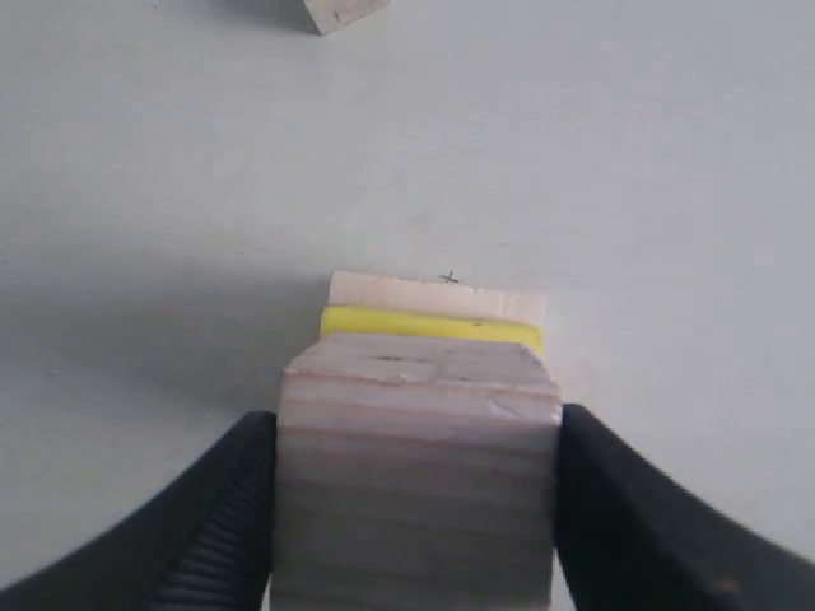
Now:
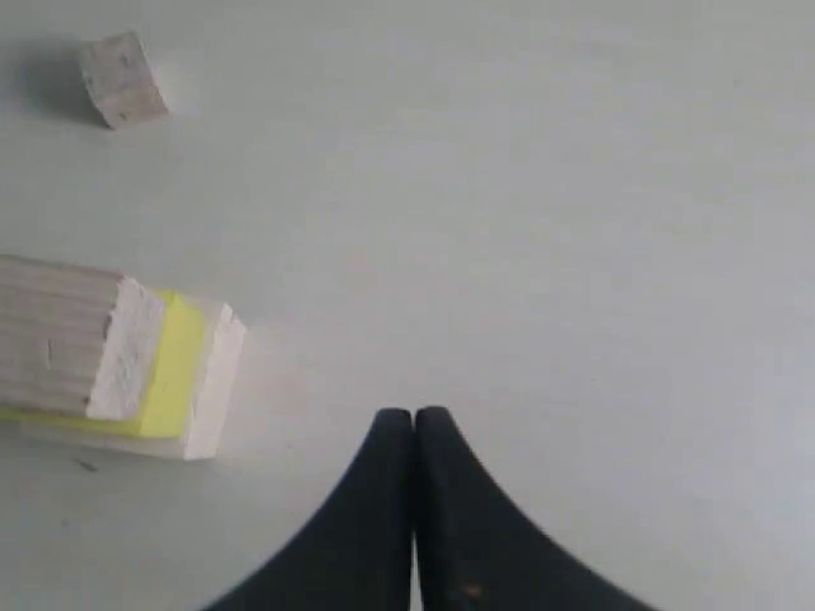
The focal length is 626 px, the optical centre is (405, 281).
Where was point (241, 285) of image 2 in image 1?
[510, 239]
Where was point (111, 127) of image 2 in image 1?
[320, 32]
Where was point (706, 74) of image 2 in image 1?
out of view
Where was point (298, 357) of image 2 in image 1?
[594, 329]
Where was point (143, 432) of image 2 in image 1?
hidden
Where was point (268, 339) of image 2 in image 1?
[552, 308]
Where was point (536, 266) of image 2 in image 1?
out of view
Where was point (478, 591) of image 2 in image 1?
on the gripper
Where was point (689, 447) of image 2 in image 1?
out of view
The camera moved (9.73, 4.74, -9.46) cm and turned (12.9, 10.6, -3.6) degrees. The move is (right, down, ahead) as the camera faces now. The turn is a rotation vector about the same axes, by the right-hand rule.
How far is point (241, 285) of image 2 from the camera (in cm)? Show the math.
Same point in image 1: (510, 239)
Lens distortion: small
Corrected for the turn = (510, 239) rotated by (-12.9, -10.6, 3.6) degrees = (391, 384)
Disparity in x = 391 − 241 = 150 px
Pixels from centre = 391 − 405 = -14 px
Depth = (focal length × move right − pixels from centre × move ahead) / disparity = (626 × 9.73 − (-14) × (-9.46)) / 150 = (6090.98 − 132.44) / 150 = 5958.54 / 150 = 39.7 cm
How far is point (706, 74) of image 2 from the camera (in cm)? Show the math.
Same point in image 1: out of view, so can't triangulate
Depth by eye ≈ 48.2 cm
